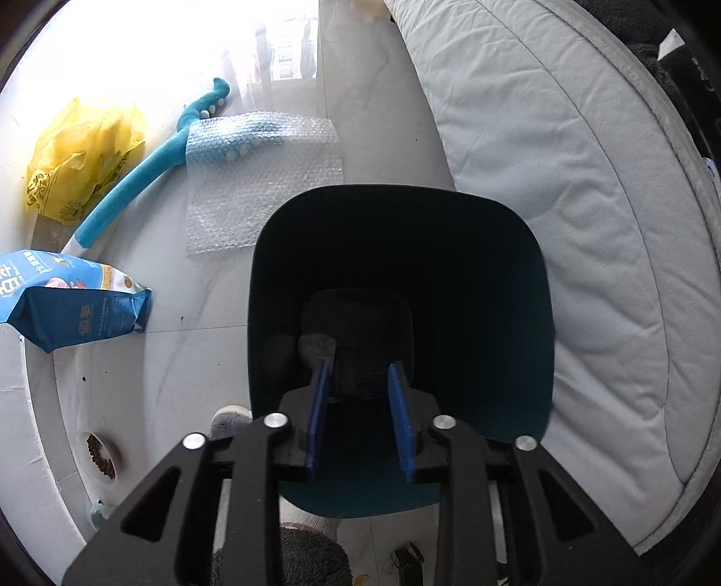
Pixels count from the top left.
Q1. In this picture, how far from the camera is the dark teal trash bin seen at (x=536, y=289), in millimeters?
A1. Maybe 198 mm.

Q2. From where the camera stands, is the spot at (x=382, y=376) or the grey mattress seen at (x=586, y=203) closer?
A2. Pretty sure it's the grey mattress seen at (x=586, y=203).

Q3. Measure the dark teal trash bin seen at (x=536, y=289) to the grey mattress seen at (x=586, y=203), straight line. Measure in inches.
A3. About 3.3 in, straight-line.

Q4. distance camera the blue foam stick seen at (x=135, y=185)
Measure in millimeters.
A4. It's about 367 mm away.

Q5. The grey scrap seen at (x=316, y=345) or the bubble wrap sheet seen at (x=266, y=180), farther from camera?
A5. The bubble wrap sheet, I'd say.

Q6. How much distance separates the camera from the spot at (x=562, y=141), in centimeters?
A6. Somewhere near 14.4 cm.

